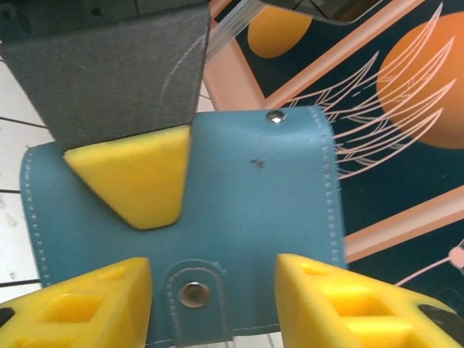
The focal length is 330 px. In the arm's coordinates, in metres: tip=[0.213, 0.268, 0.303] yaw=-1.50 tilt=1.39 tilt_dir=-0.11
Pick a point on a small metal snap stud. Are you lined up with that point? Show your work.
Small metal snap stud: at (194, 293)
Where the gripper would land, going straight down: (158, 301)
Offset right in the picture ≈ 0.009 m
Offset up in the picture ≈ 0.003 m
Picture right, in the arm's axes = (cos(yaw), sin(yaw)) = (cos(-1.50), sin(-1.50)) = (0.071, -0.997)
Picture up, in the arm's axes = (-sin(yaw), cos(yaw)) = (0.997, 0.071)
Move = offset right × picture right + offset up × picture up = 0.009 × (0.071, -0.997) + 0.003 × (0.997, 0.071) = (0.004, -0.009) m
Goal = tip + move = (0.213, 0.268) + (0.004, -0.009) = (0.217, 0.259) m
Distance to move = √(0.004² + (-0.009)²) = 0.010 m
Lined up (within 0.02 m)? 0.010 < 0.02, so yes
